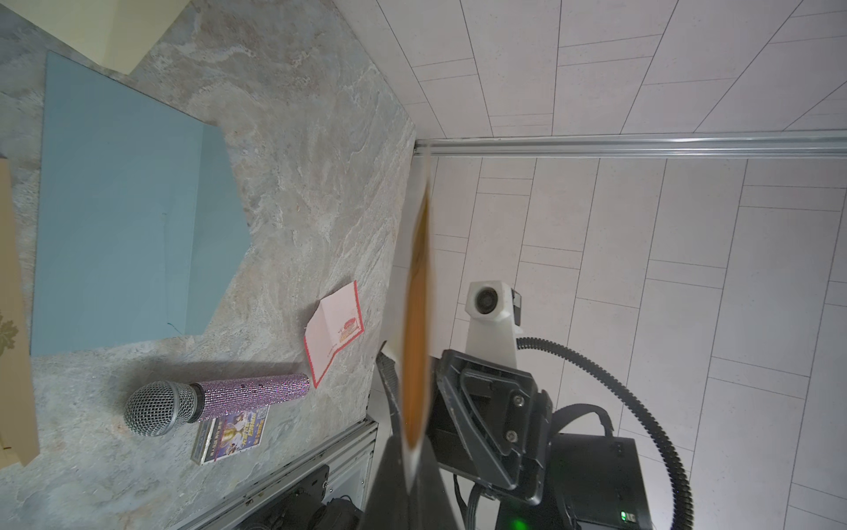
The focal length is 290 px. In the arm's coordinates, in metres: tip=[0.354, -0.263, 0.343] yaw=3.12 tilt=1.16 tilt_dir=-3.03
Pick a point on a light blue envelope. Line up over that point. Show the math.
Light blue envelope: at (142, 244)
Spot straight below the gripper: (13, 290)
Error right in the picture: about 0.085 m
Error up in the picture: about 0.015 m
Picture right, in the arm's axes = (cos(yaw), sin(yaw)) = (cos(3.12), sin(3.12)) = (-1.000, 0.022)
Picture up, in the arm's axes = (-sin(yaw), cos(yaw)) = (-0.022, -1.000)
Move = error right * picture right + error up * picture up = 0.085 * (-1.000, 0.022) + 0.015 * (-0.022, -1.000) = (-0.085, -0.013) m
New position = tip + move = (0.354, -0.263) + (-0.085, -0.013) = (0.269, -0.276) m
Length of the move = sqrt((-0.085)^2 + (-0.013)^2) = 0.086 m
Lined up before moving (within 0.02 m)? 0.086 >= 0.02, so no
